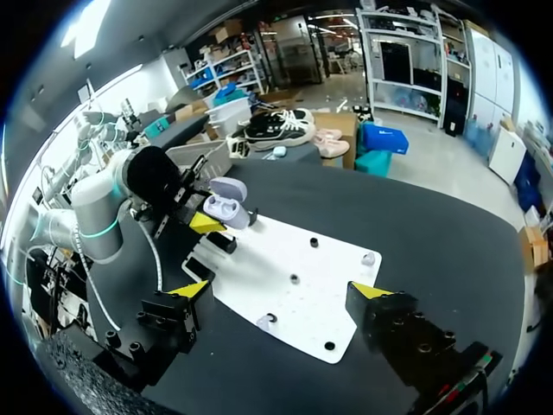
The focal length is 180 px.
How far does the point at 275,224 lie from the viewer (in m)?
0.305

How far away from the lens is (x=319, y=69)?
365.3 centimetres

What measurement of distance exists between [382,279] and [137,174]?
13.60 inches

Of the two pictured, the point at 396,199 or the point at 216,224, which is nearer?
the point at 216,224

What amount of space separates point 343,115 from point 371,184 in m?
1.057

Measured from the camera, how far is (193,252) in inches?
12.15

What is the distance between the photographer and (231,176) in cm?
45.8

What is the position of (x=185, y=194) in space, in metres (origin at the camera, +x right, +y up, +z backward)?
(-0.136, 0.032, -0.234)

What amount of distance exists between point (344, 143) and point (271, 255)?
2.359ft

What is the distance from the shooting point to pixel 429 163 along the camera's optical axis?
1.329 m

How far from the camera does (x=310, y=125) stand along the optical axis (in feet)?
2.230

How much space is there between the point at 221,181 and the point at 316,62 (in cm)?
539.3

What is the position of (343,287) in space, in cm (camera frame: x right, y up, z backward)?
(8.0, -9.0, -21.0)

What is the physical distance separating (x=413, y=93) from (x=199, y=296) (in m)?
3.214

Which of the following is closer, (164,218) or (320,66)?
(164,218)

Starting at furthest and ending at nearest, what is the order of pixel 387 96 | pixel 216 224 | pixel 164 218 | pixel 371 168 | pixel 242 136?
pixel 387 96, pixel 371 168, pixel 242 136, pixel 164 218, pixel 216 224

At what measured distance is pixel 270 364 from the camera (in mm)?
173

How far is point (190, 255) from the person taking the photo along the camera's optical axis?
307 mm

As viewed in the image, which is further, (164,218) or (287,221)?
(287,221)

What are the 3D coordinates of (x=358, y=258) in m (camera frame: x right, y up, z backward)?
(0.107, -0.056, -0.230)

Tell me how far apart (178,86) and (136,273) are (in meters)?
5.421

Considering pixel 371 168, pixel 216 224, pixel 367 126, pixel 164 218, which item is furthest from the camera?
pixel 367 126

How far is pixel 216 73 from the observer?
2.943m
